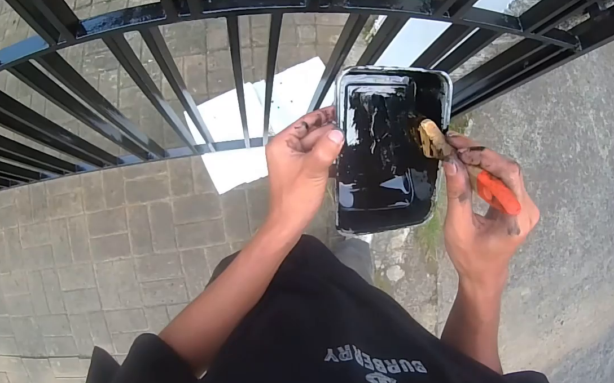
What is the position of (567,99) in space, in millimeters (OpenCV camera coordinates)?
(1847, -697, 1912)

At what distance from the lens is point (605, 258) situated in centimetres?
189.6

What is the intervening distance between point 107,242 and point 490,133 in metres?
2.01

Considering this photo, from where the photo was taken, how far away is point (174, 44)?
1445mm

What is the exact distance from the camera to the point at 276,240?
1.086 feet

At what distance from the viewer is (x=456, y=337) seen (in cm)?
32.3

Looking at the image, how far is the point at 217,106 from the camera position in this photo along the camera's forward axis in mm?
1427

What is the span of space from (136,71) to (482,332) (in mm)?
668

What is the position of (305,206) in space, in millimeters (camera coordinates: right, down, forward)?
(-1, 14, 328)

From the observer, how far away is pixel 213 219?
1.44 meters

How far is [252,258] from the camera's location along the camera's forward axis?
329mm

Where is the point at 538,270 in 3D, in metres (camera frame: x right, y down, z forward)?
(1.392, 0.477, 1.722)

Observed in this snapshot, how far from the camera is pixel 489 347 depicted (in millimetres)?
309

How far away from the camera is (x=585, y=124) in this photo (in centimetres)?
193.8

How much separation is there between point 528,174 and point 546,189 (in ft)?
0.63
